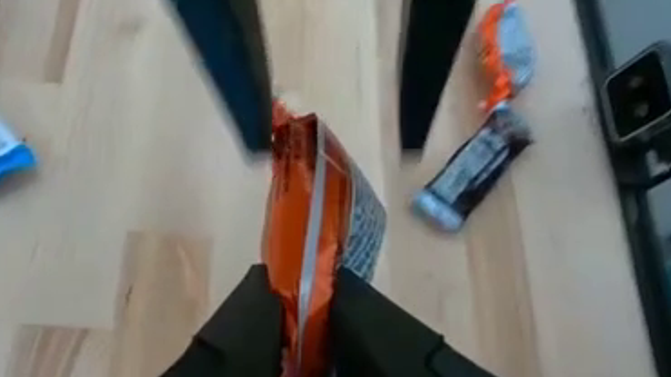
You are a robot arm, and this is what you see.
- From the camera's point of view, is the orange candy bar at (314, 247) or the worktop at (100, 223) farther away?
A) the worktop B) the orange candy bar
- A
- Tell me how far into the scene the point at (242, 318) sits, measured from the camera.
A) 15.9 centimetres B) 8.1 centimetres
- B
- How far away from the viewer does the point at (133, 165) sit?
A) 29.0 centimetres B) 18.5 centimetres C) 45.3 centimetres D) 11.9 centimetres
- A
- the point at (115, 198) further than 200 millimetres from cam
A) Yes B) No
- A
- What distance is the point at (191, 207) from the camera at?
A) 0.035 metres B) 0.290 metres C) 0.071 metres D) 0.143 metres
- B
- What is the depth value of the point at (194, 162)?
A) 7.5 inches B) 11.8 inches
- B
